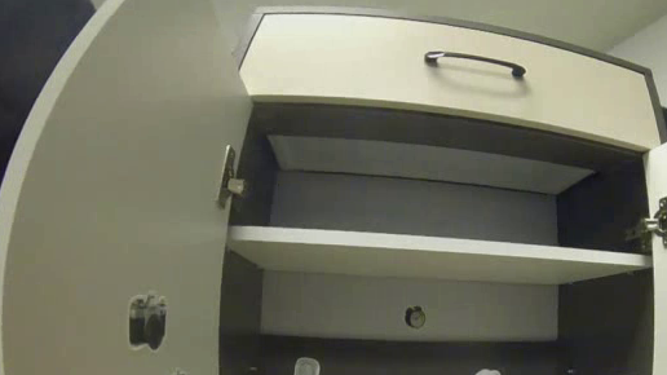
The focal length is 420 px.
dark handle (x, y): x=475, y=60
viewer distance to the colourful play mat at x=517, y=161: Not in the image
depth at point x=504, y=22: 163 centimetres
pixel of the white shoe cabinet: x=450, y=256
